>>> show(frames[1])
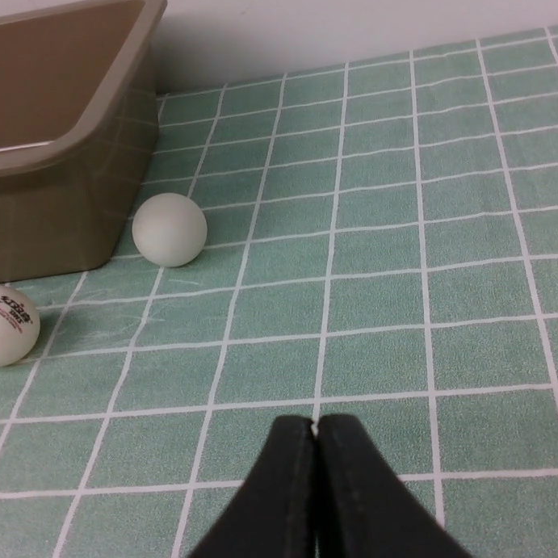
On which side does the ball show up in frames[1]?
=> left
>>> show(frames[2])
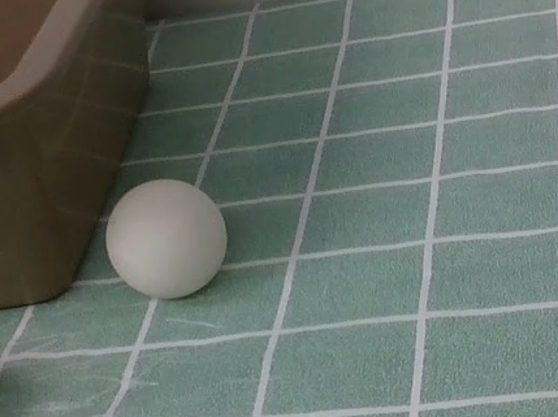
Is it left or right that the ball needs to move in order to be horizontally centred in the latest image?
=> right
